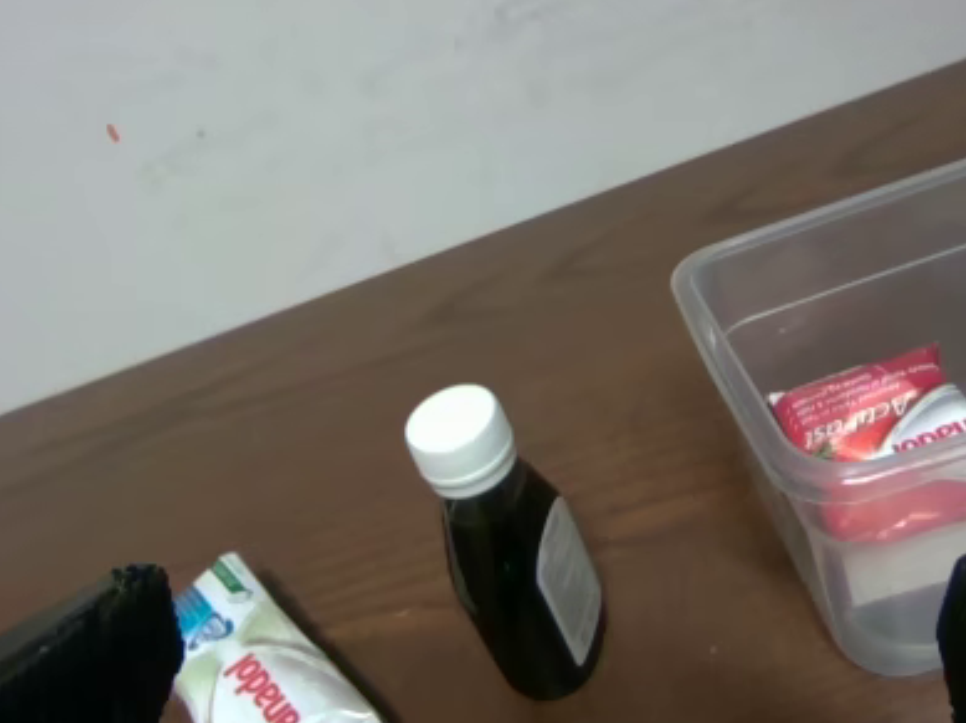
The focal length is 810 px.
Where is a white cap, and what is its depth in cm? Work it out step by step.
Pixel: (460, 428)
Edge pixels: (437, 392), (485, 488)
Apparent size = √((485 − 437)² + (488 − 392)²) = 107 px
Actual size ≈ 3.3 cm
Depth = focal length × actual size / apparent size = 810 × 3.3 / 107 = 25.0 cm
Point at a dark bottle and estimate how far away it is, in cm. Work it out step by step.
Pixel: (520, 562)
Edge pixels: (451, 567), (571, 513)
Apparent size = √((571 − 451)² + (567 − 513)²) = 132 px
Actual size ≈ 4.4 cm
Depth = focal length × actual size / apparent size = 810 × 4.4 / 132 = 27.0 cm
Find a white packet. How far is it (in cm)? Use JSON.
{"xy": [276, 709], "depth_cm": 27.3}
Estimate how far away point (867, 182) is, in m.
0.512
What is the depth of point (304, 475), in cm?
43.7
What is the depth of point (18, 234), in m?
0.573
